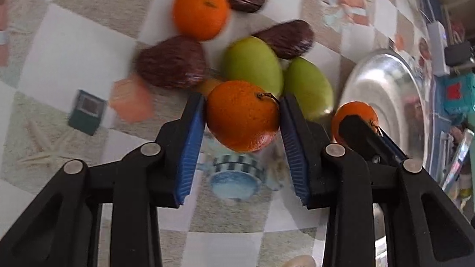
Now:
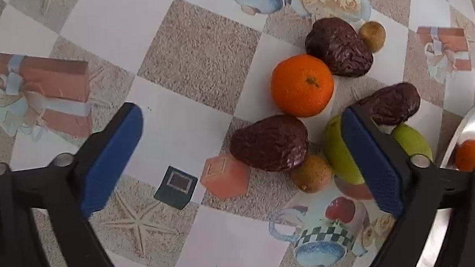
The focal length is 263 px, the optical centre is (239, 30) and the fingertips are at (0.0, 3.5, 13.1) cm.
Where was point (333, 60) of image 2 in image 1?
out of view
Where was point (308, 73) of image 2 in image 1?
out of view
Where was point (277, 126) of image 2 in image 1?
[178, 43]
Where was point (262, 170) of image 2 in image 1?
[166, 90]
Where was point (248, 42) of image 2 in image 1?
out of view
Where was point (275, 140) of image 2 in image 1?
[176, 54]
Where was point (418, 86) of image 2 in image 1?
[313, 29]
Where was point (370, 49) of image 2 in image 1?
out of view
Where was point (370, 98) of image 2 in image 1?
[265, 31]
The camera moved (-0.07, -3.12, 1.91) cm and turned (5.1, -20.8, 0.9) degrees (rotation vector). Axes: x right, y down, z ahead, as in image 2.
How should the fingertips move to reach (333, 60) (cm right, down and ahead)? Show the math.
In image 1: out of view, so can't triangulate
Depth ≈ 15.9 cm
Right of the camera ≈ 6.0 cm
Down from the camera ≈ 1.9 cm
From the fingertips = (right, down, depth) - fingertips = (6.0, 1.9, 15.9) - (0.0, 3.5, 13.1) = (6.0, -1.6, 2.8) cm
Between the fingers? no
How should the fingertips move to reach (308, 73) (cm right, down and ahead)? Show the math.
In image 1: out of view, so can't triangulate
Depth ≈ 14.5 cm
Right of the camera = (x - centre x) * depth / focal length = (308 - 239) * 14.5 / 263 = 3.8 cm
Down from the camera = (y - centre y) * depth / focal length = (73 - 30) * 14.5 / 263 = 2.4 cm
From the fingertips = (right, down, depth) - fingertips = (3.8, 2.4, 14.5) - (0.0, 3.5, 13.1) = (3.8, -1.1, 1.4) cm
Between the fingers? no
